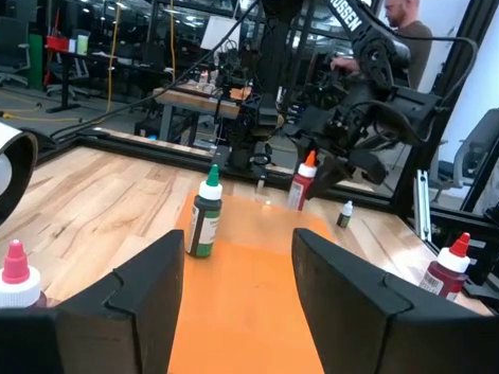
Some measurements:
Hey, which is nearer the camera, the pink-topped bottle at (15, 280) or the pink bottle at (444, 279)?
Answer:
pink-topped bottle
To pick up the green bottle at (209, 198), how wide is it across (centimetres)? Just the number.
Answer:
3.4
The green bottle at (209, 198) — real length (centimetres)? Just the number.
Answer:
12.0
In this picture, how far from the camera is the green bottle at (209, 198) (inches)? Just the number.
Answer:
16.4
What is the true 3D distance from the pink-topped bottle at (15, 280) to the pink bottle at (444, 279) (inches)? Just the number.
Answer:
16.0
